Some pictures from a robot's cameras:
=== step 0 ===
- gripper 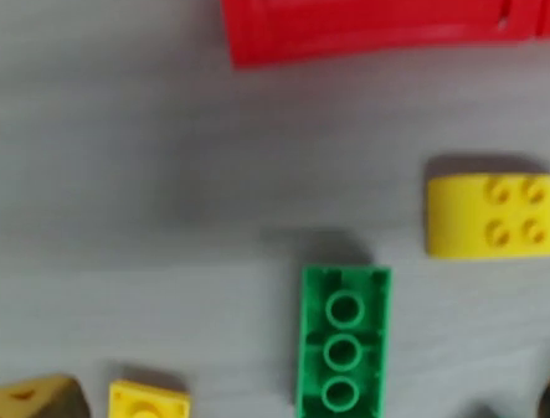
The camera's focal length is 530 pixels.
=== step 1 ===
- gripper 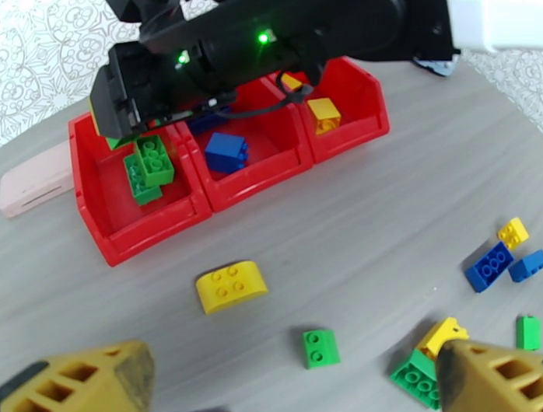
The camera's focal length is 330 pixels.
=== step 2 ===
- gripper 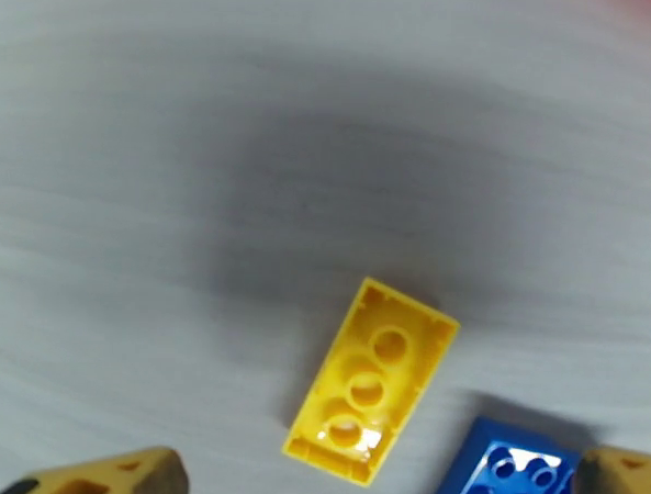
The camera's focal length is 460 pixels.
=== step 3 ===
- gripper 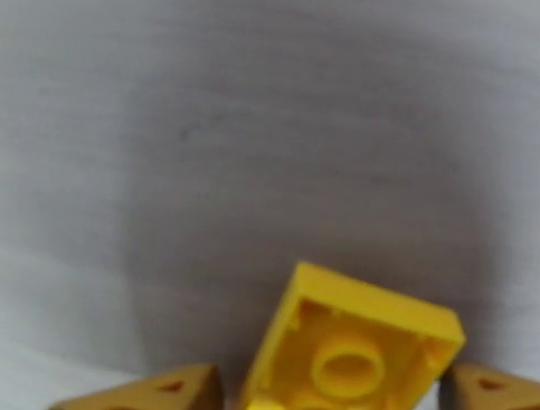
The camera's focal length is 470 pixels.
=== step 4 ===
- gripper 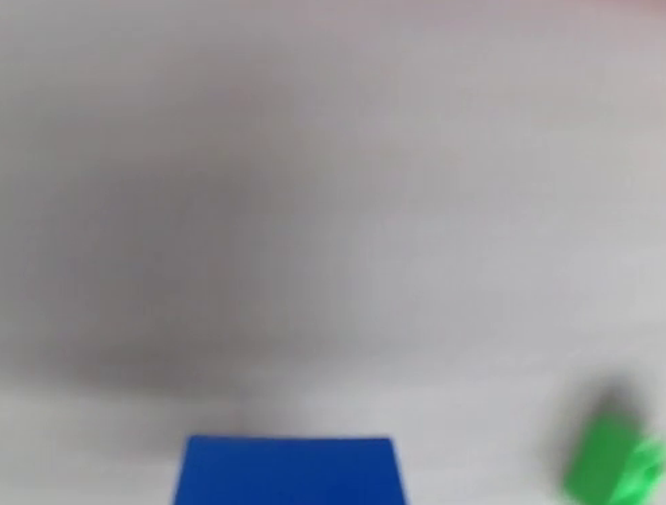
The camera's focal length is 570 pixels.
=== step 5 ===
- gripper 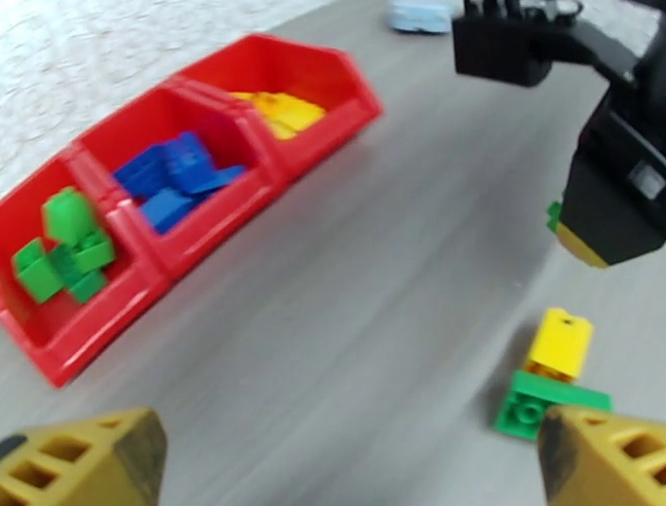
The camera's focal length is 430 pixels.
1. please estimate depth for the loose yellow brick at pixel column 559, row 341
8.6 inches
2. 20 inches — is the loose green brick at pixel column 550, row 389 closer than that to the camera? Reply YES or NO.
YES
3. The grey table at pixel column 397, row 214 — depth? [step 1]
13.9 inches
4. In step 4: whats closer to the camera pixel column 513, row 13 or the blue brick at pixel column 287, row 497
the blue brick at pixel column 287, row 497
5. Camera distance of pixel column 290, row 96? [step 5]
17.5 inches
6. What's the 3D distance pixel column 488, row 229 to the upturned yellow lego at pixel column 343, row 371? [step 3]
1.5 inches
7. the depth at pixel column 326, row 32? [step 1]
4.8 inches
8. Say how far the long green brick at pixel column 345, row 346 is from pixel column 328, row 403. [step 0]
0.9 inches
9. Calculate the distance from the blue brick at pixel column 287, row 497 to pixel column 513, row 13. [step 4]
5.9 inches
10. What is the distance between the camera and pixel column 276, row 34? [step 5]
24.2 inches
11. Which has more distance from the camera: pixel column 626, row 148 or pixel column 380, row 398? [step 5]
pixel column 380, row 398
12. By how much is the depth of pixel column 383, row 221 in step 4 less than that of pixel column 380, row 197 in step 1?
8.4 inches
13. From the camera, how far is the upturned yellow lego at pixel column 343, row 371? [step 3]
3.2 inches
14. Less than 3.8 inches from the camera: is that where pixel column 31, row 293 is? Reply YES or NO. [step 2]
NO
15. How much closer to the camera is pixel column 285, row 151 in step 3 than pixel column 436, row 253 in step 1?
9.7 inches
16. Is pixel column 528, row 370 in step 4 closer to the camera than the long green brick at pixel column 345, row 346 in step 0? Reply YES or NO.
YES
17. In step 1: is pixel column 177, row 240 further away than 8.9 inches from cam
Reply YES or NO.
YES
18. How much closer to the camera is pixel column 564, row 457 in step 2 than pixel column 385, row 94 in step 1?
13.5 inches
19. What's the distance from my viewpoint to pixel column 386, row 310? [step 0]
7.2 inches
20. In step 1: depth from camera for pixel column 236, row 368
10.4 inches
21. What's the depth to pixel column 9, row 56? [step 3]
3.1 inches
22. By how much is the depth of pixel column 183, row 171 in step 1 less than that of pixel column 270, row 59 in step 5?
4.9 inches
